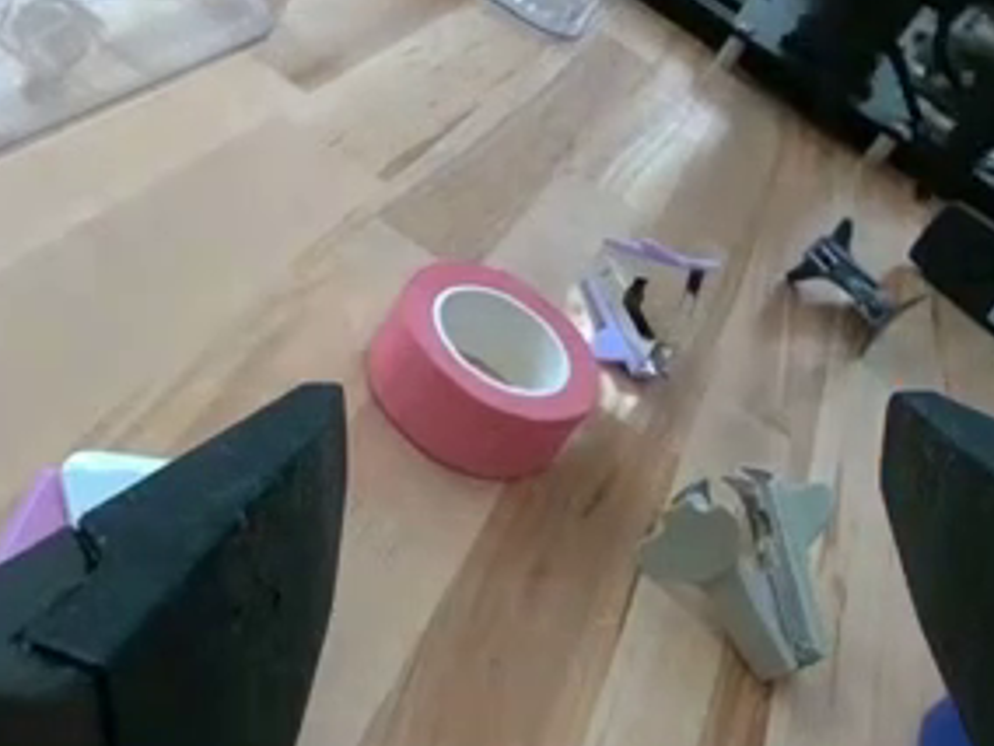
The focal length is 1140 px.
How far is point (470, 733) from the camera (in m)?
0.247
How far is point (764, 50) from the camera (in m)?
0.691
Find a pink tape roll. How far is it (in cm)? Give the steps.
Pixel: (484, 369)
Opposite edges: (397, 302), (566, 443)
Apparent size = √((566 − 397)² + (443 − 302)²) = 220 px
Real size ≈ 6.1 cm
Depth = focal length × real size ÷ apparent size = 1140 × 6.1 ÷ 220 = 31.6 cm
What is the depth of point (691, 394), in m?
0.394
